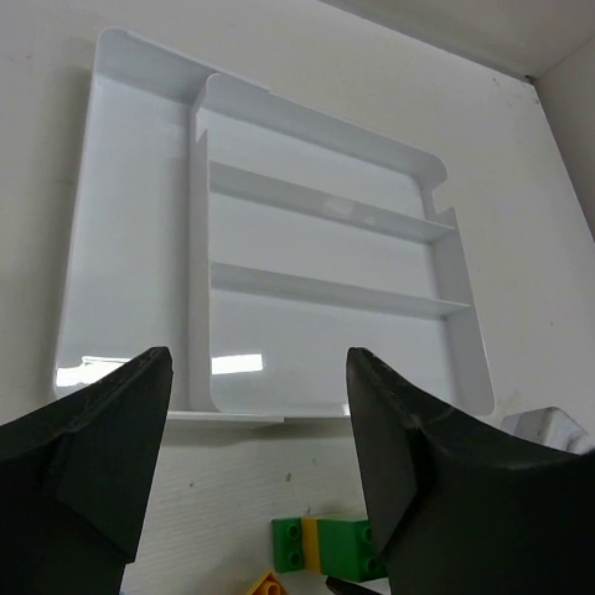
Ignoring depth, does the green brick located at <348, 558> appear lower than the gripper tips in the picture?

Yes.

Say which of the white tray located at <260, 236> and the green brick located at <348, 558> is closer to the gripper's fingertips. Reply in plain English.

Between the white tray located at <260, 236> and the green brick located at <348, 558>, the end effector is closest to the green brick.

